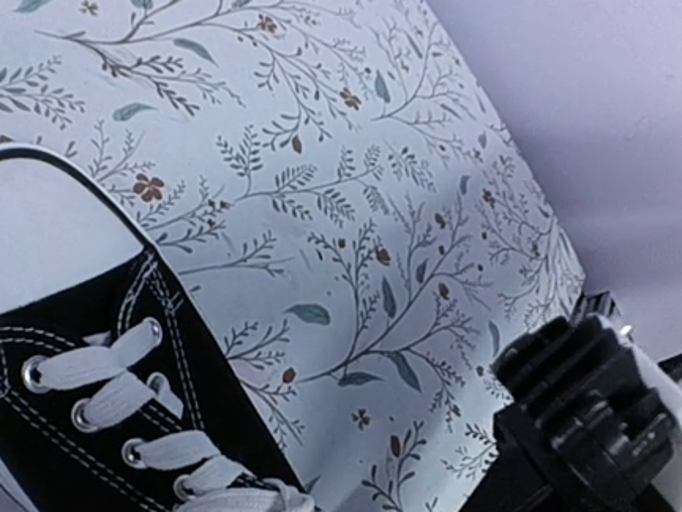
Is a white toe cap visible? (Y/N)

Y.

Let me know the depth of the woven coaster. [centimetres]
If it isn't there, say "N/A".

N/A

